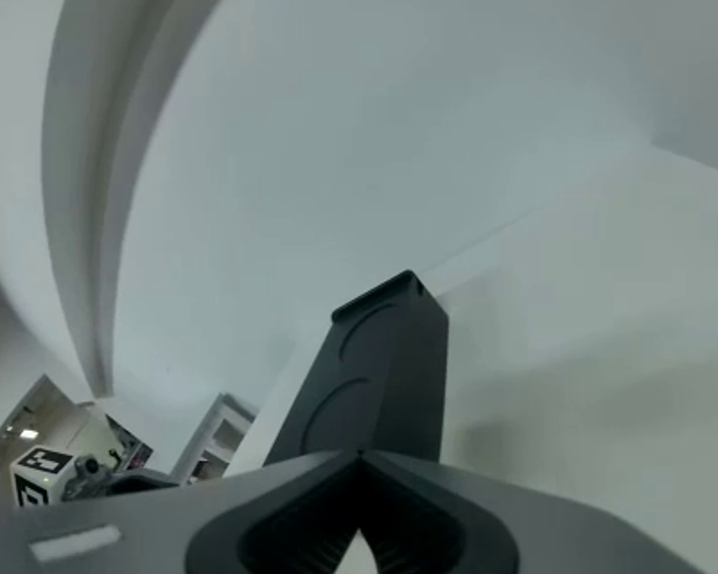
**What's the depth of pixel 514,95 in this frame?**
27.9 centimeters.

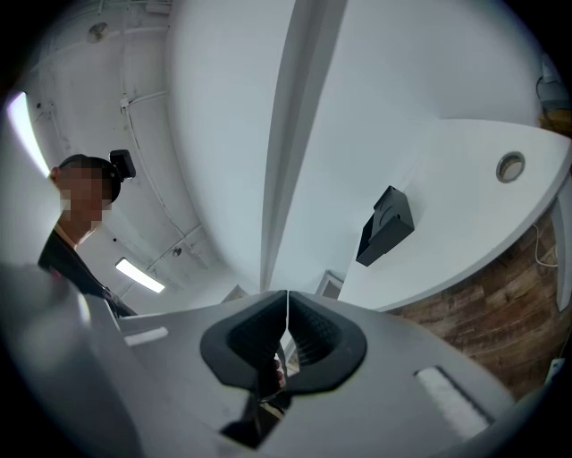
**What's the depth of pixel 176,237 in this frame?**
224.0 centimeters.

